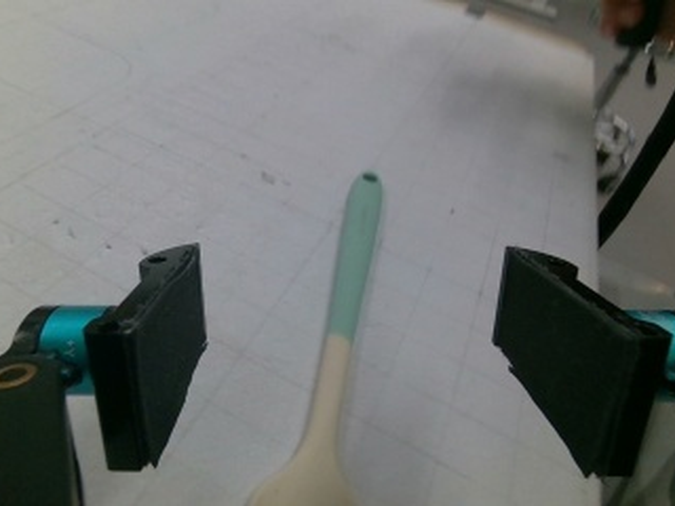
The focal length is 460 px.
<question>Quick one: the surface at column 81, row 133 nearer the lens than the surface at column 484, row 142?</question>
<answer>yes</answer>
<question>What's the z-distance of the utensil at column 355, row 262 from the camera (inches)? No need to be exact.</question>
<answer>8</answer>
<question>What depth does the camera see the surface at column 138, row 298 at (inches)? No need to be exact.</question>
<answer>3</answer>
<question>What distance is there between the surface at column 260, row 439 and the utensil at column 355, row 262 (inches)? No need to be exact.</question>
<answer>3</answer>
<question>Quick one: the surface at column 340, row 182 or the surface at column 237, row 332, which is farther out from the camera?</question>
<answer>surface at column 340, row 182</answer>
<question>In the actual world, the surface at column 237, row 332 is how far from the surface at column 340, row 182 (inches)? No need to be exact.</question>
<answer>4</answer>
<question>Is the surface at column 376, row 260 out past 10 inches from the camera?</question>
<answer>no</answer>
